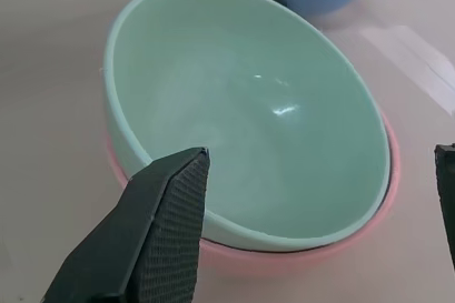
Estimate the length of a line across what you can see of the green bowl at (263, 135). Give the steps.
Real size ≈ 13.0 cm
Edge pixels: (118, 18), (367, 220)
Size in pixels = √((367 - 118)² + (220 - 18)²) = 321 px
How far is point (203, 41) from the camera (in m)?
0.23
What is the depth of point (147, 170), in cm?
8.4
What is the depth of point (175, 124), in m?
0.23
